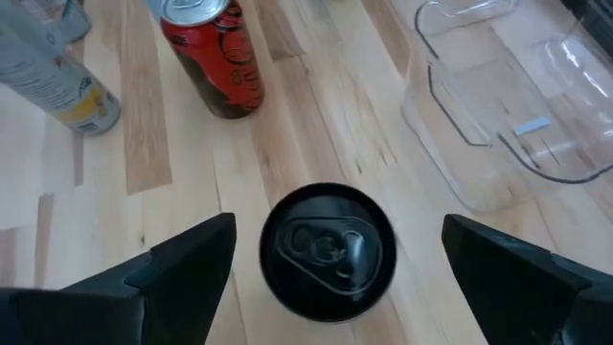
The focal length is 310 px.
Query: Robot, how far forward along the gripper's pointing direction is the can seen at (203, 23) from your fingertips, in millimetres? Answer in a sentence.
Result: The gripper's remaining advance to be level with the can seen at (203, 23) is 155 millimetres.
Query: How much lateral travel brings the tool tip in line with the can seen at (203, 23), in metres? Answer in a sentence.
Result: The left/right gap between the gripper fingers and the can seen at (203, 23) measures 0.091 metres left.
